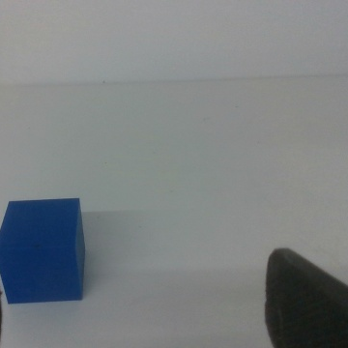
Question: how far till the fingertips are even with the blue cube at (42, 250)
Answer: 13.3 cm

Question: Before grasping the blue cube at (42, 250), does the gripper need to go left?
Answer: Yes

